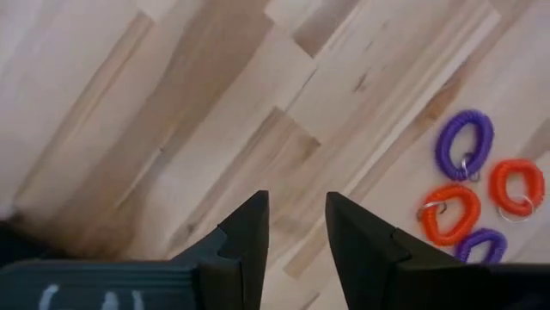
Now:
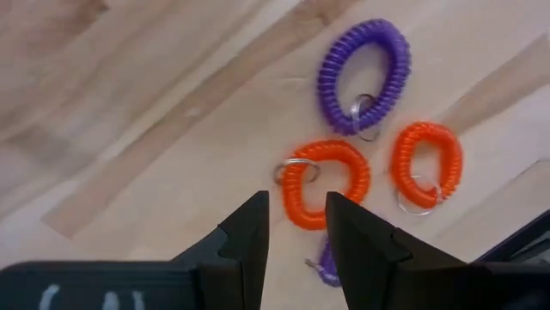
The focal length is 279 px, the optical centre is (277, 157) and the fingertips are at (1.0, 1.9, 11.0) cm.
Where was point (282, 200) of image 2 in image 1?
[424, 230]
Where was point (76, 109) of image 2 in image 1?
[304, 200]
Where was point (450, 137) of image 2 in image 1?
[529, 165]
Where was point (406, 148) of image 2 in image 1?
[501, 180]
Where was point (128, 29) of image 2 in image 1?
[330, 152]
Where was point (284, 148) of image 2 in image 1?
[421, 198]
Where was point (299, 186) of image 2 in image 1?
[435, 219]
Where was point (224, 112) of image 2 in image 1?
[382, 185]
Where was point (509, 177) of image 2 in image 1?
out of view
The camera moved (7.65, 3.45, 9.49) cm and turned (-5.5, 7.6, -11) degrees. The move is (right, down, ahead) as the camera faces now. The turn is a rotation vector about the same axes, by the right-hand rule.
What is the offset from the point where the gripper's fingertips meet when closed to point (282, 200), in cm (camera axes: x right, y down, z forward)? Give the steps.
Same point in image 1: (424, 230)
Lens distortion: small
With the camera's turn undone = (424, 230) rotated by (5.5, -7.6, 11) degrees = (364, 220)
Disparity in x = 364 - 282 = 82 px
Pixels from centre = 364 - 277 = 87 px
Depth = (focal length · move right - pixels from centre · move ahead) / disparity = (279 · 7.65 - 87 · 9.49) / 82 = (2134.35 - 825.63) / 82 = 1308.72 / 82 = 16.0 cm
Right of the camera = (x - centre x) · depth / focal length = (282 - 277) · 16.0 / 279 = 0.3 cm
Down from the camera = (y - centre y) · depth / focal length = (200 - 157) · 16.0 / 279 = 2.5 cm
Offset = (right, down, depth) - fingertips = (0.3, 2.5, 16.0) - (1.0, 1.9, 11.0) = (-0.7, 0.6, 5.0) cm
Between the fingers? no
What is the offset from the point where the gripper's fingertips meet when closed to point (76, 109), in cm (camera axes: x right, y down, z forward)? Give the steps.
Same point in image 1: (304, 200)
Lens distortion: small
With the camera's turn undone = (304, 200) rotated by (5.5, -7.6, 11) degrees = (261, 174)
Disparity in x = 261 - 76 = 185 px
Pixels from centre = 261 - 277 = -16 px
Depth = (focal length · move right - pixels from centre · move ahead) / disparity = (279 · 7.65 - (-16) · 9.49) / 185 = (2134.35 - (-151.84)) / 185 = 2286.19 / 185 = 12.4 cm
Right of the camera = (x - centre x) · depth / focal length = (76 - 277) · 12.4 / 279 = -8.9 cm
Down from the camera = (y - centre y) · depth / focal length = (109 - 157) · 12.4 / 279 = -2.1 cm
Offset = (right, down, depth) - fingertips = (-8.9, -2.1, 12.4) - (1.0, 1.9, 11.0) = (-9.9, -4.0, 1.4) cm
Between the fingers? no
